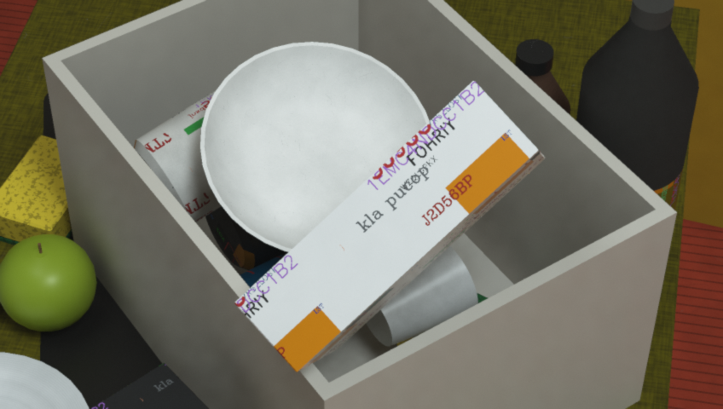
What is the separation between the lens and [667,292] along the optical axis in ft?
4.819

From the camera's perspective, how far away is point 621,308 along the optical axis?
4.176 ft

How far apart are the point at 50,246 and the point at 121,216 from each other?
9.8cm

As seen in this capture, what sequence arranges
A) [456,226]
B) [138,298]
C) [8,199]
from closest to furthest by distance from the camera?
[456,226]
[138,298]
[8,199]

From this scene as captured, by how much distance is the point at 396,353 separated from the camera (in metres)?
1.141

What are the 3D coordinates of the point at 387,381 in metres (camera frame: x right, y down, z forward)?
(0.017, 0.117, 1.144)

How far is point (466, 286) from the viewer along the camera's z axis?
53.52 inches

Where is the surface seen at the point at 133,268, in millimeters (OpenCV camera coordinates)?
(-181, 51, 1370)

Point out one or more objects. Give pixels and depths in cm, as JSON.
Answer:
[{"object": "cup", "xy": [426, 301], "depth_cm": 135.1}]

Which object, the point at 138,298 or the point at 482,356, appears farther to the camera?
the point at 138,298

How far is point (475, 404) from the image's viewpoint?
1234 millimetres

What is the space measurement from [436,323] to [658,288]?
0.183 m

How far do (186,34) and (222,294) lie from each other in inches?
11.26

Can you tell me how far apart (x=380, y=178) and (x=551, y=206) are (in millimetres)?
310

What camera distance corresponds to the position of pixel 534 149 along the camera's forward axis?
3.510ft

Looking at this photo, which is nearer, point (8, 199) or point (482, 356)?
point (482, 356)

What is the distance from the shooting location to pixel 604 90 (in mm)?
1284

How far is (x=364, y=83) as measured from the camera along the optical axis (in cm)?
134.4
